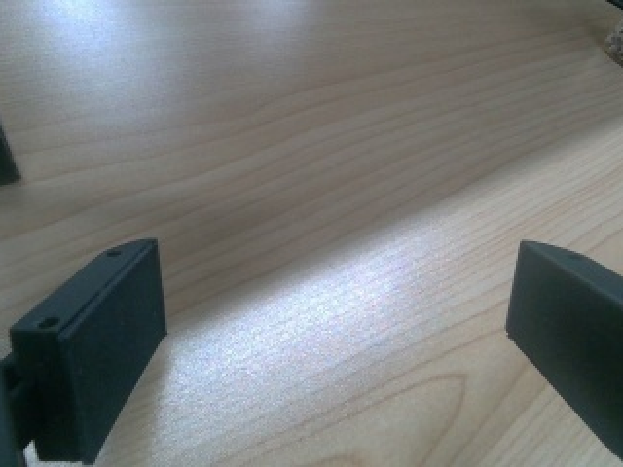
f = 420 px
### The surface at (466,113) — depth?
About 0.206 m from the camera.

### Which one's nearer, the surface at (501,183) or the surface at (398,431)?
The surface at (398,431), it seems.

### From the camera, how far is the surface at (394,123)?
Around 0.188 m.

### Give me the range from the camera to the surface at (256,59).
The camera is 0.196 m from the surface at (256,59).

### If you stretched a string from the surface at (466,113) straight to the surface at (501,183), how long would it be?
Just about 0.046 m.

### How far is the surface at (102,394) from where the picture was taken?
Estimated at 0.065 m.

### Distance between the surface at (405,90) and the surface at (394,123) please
About 0.030 m apart.

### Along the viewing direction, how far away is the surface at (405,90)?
Looks like 0.207 m.

